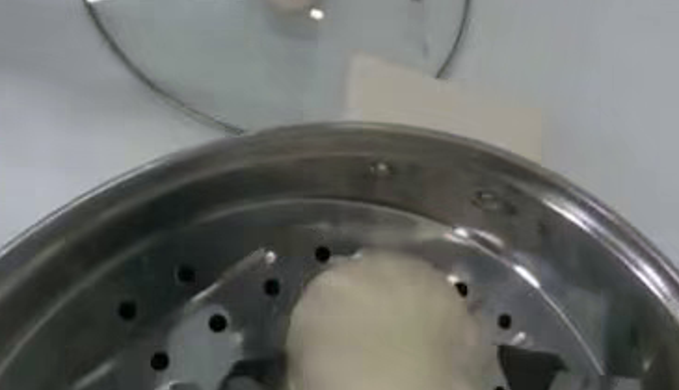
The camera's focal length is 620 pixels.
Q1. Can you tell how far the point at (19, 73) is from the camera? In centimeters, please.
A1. Around 39.6 centimetres.

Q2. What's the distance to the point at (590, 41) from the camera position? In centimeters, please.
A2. Around 49.8 centimetres.

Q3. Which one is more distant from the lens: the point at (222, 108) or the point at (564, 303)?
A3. The point at (222, 108).

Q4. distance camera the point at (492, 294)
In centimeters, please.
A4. Around 25.9 centimetres.

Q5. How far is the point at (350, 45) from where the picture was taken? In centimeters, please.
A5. Around 44.6 centimetres.

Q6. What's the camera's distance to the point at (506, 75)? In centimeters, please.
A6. Around 47.1 centimetres.

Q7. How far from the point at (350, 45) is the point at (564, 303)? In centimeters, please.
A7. Around 26.0 centimetres.

